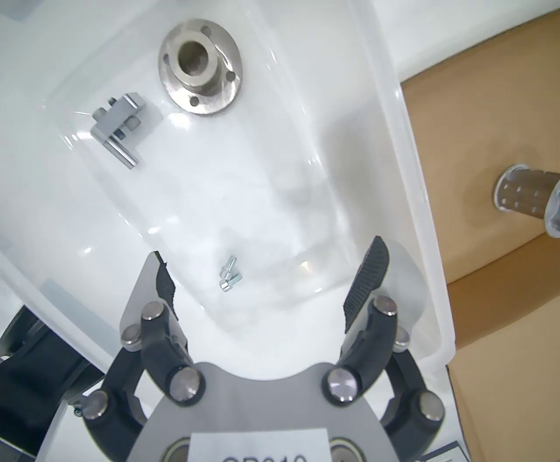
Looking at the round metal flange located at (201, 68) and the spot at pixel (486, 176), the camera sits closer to the round metal flange located at (201, 68).
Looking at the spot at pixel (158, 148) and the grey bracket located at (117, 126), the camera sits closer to the grey bracket located at (117, 126).
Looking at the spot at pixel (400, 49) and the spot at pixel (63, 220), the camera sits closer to the spot at pixel (400, 49).
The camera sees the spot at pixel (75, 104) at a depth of 5.9 inches.
